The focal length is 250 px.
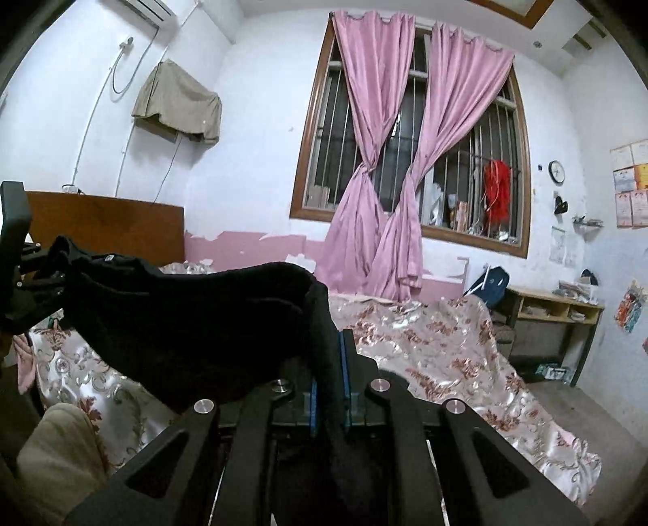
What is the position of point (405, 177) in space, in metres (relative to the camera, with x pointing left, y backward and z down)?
(-0.538, -1.542, -0.655)

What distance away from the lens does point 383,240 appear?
1520 mm

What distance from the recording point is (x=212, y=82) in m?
1.494

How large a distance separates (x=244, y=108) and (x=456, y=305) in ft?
6.783

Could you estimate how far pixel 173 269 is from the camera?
1433 millimetres

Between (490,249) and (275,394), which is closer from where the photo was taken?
(275,394)

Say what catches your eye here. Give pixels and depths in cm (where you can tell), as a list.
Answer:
- small pale tag [109,257]
- wall clock [557,172]
- black garment [194,320]: 13.3 cm

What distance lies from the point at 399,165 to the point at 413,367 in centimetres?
135.1

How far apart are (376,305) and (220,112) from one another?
1887 mm

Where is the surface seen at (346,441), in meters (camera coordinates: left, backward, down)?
(-0.007, -0.068, 0.055)

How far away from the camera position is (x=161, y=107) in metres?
1.024

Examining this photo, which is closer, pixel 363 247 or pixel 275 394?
pixel 275 394

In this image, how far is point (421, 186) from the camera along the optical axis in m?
1.526

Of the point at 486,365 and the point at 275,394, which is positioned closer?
the point at 275,394

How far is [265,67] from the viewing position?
4.950ft

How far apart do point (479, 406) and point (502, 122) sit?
2053 mm

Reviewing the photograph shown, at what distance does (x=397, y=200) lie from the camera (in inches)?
61.72

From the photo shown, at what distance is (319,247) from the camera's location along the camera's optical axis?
5.371 ft
